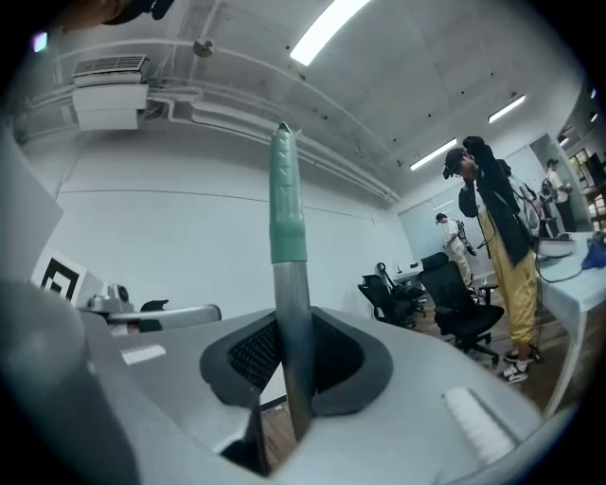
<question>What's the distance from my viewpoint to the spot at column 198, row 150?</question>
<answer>50.4 inches.</answer>
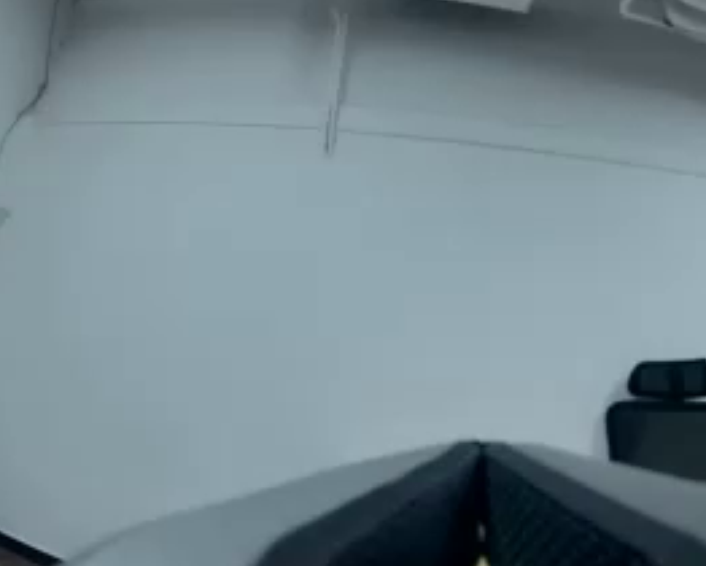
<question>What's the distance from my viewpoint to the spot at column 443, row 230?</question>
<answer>63.1 inches.</answer>
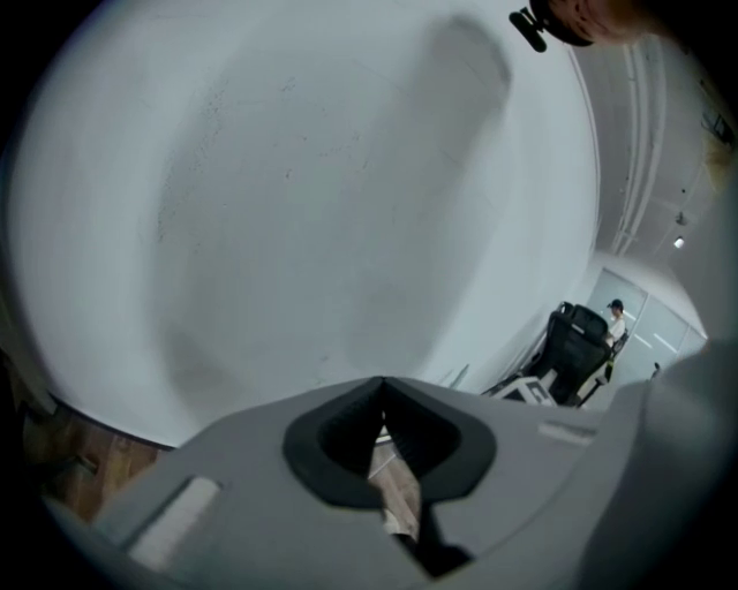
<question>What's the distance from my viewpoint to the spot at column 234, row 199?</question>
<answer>5.4 inches.</answer>
